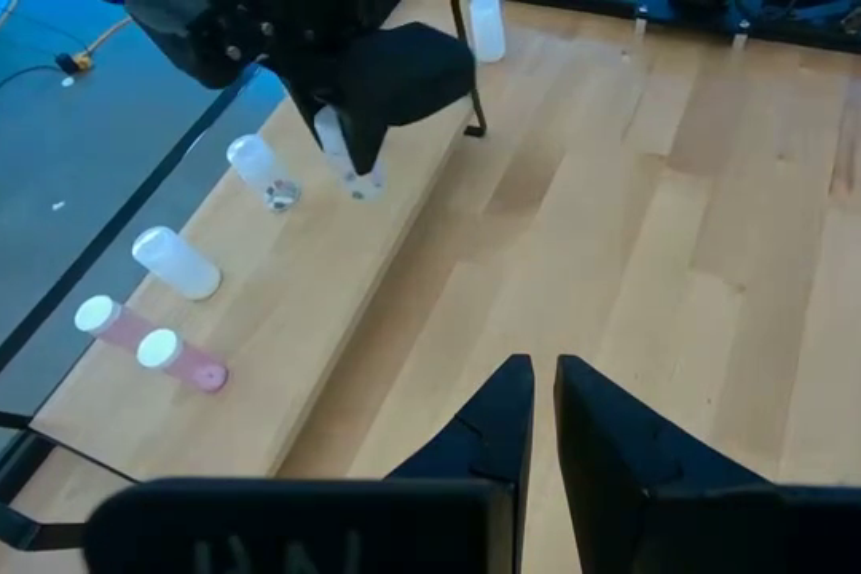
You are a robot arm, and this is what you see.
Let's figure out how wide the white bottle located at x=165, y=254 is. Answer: Looks like 3.2 cm.
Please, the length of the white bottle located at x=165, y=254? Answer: Roughly 6.6 cm.
